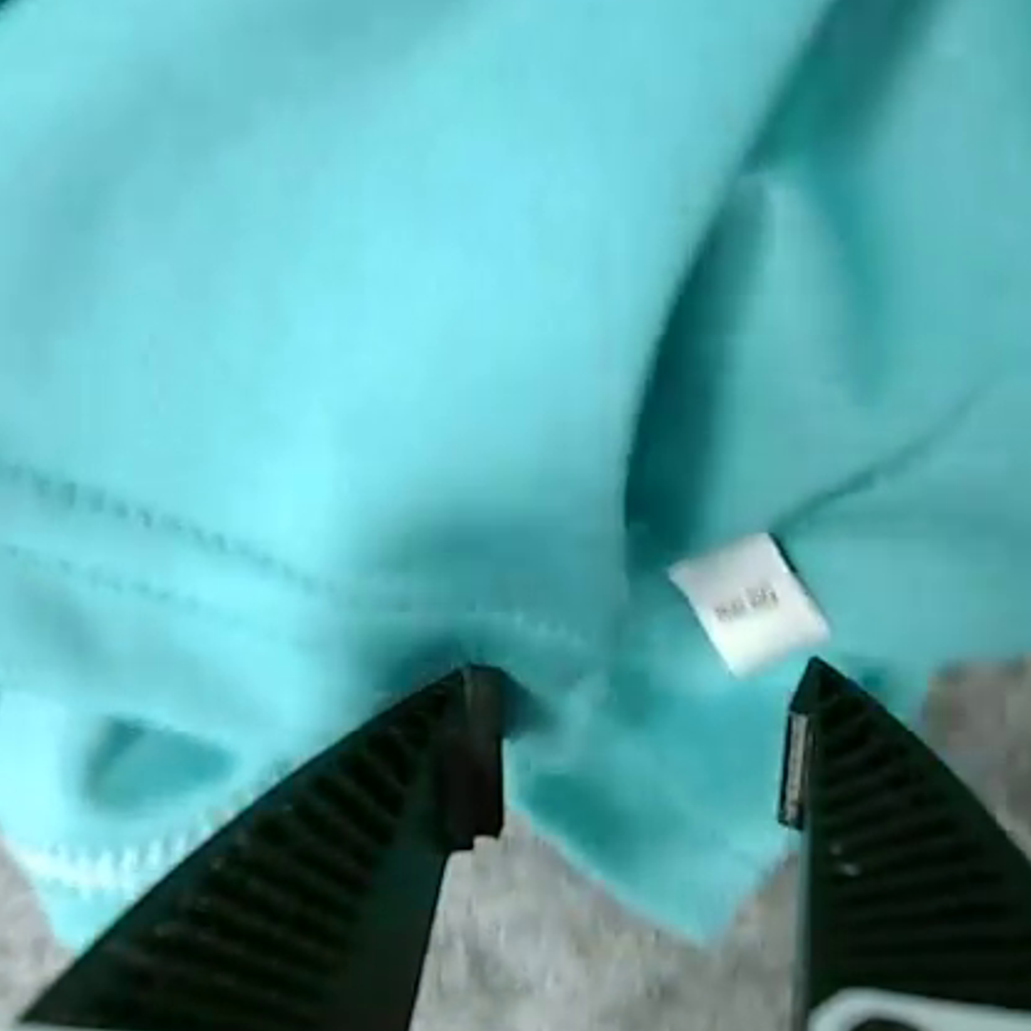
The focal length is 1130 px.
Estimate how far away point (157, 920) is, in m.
0.090
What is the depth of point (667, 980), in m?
0.154
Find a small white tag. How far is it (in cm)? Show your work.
Pixel: (744, 603)
Edge pixels: (719, 551), (784, 657)
Size in pixels = sqrt((784 - 719)^2 + (657 - 551)^2) = 124 px
Real size ≈ 1.5 cm
Depth = focal length * real size / size in pixels = 1130 * 1.5 / 124 = 13.7 cm
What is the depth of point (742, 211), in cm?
12.0
